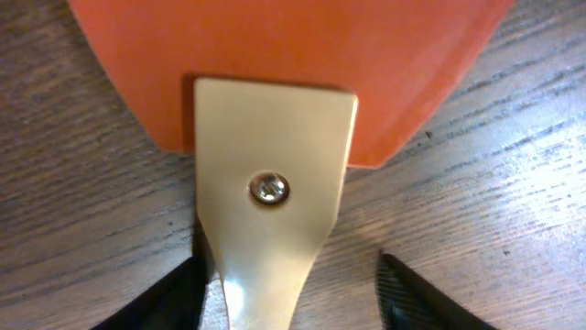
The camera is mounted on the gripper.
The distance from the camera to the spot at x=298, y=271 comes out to 7.7cm.
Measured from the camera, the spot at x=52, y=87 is 7.5cm away.
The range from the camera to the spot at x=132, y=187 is 8.6cm.
